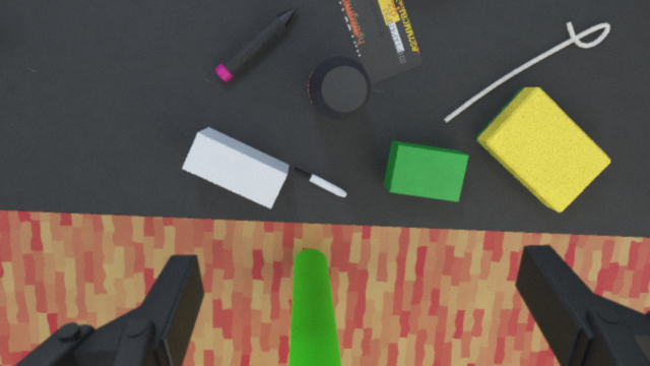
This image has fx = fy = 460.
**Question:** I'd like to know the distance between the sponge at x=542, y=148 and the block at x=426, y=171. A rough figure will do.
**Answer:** I get 11 cm.

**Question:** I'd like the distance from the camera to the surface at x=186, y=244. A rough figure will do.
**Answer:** The depth is 118 cm.

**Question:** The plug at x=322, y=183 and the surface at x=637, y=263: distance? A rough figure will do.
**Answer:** Best guess: 120 cm.

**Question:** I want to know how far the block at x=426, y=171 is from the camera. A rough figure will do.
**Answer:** Approximately 42 cm.

